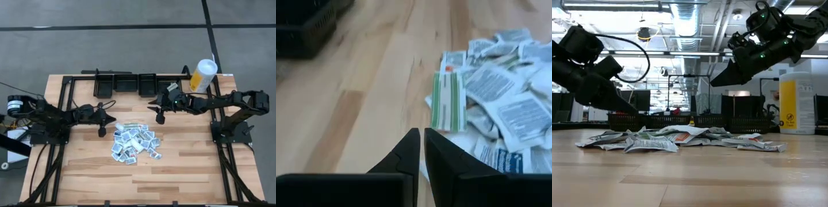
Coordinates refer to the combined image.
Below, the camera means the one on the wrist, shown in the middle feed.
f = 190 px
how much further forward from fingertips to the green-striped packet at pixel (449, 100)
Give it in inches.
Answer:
3.3 inches
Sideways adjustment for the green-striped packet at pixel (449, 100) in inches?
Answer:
right 1.3 inches
